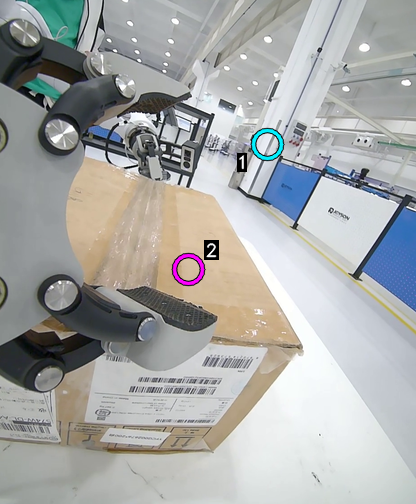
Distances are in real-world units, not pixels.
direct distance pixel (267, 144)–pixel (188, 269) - 4.591 m
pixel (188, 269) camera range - 0.180 m
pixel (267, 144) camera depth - 4.068 m
